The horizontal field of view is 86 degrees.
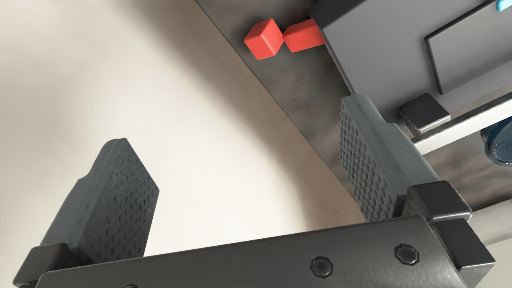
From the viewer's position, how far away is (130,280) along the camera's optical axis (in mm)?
64

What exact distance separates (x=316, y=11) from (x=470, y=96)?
157 millimetres

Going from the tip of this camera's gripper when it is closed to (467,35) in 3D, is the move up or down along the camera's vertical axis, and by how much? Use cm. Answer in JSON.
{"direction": "up", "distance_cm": 8.1}

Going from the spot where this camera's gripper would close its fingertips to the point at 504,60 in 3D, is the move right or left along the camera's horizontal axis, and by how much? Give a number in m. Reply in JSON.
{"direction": "right", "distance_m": 0.202}

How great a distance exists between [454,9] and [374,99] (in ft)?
0.265

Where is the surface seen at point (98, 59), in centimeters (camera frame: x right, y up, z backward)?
(-18.3, 9.8, -32.2)

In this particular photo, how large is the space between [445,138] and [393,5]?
4.29 inches

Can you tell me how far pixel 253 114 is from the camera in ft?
2.339

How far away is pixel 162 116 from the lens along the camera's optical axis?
0.373m

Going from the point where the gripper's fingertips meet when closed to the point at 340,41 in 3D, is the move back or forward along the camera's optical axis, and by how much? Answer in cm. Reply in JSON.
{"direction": "forward", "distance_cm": 7.2}

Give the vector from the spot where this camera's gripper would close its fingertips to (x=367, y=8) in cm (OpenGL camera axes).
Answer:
(8.4, 9.5, -5.8)

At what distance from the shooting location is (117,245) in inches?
4.03

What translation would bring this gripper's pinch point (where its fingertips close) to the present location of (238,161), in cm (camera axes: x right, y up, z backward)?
(-2.4, -3.0, -37.2)

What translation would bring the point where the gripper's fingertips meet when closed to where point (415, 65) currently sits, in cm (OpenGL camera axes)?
(13.5, 6.5, -8.9)

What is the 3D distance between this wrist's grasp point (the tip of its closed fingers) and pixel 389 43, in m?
0.153

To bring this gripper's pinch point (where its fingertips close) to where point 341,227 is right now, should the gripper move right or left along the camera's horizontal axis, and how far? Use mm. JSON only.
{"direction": "right", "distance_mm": 28}

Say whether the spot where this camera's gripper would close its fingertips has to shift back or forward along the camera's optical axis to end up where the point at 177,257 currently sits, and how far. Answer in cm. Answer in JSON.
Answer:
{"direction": "back", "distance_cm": 6.5}

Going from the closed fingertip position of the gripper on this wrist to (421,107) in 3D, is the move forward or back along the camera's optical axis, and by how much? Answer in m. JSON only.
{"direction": "forward", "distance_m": 0.100}

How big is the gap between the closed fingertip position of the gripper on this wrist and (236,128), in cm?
44.3

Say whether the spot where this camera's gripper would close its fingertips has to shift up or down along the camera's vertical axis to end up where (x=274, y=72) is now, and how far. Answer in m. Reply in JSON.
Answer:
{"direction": "up", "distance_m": 0.072}
